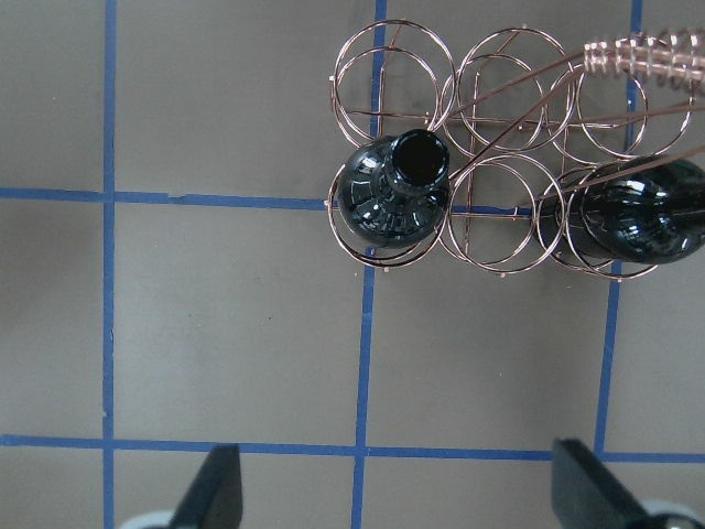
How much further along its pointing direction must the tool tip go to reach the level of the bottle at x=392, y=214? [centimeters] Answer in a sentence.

The axial distance from the jaws to the bottle at x=392, y=214 is 15 centimeters.

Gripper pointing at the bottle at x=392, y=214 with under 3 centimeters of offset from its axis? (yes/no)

No

